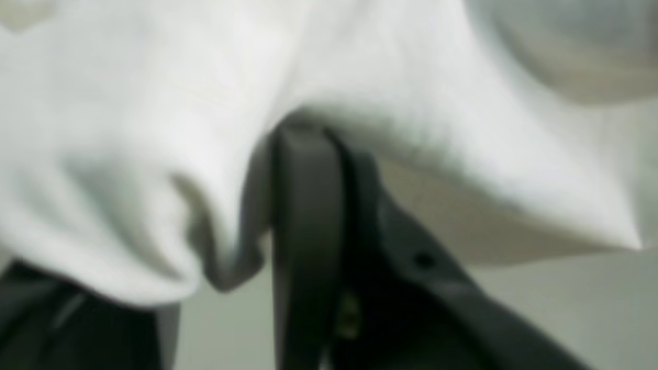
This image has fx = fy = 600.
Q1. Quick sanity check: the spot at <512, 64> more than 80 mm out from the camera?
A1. Yep.

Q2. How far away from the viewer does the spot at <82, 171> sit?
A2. Around 84 mm.

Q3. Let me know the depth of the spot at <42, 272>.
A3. Around 81 mm.

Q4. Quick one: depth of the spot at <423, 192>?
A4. Around 198 mm.

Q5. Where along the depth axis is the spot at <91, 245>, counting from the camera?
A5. Around 84 mm.

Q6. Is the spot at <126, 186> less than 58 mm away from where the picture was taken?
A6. Nope.

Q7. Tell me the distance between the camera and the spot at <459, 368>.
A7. Around 73 mm.

